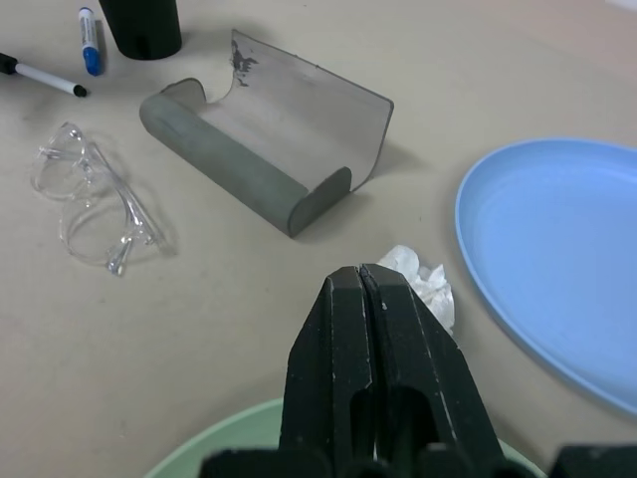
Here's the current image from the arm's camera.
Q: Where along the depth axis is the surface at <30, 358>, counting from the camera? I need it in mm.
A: 176 mm
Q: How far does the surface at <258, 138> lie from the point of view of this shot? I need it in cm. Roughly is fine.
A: 28 cm
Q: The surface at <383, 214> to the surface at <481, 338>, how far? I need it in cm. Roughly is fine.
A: 9 cm
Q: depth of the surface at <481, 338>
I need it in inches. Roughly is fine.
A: 7 in
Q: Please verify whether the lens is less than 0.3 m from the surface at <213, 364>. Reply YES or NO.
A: YES
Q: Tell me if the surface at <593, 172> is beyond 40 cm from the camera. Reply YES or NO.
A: NO
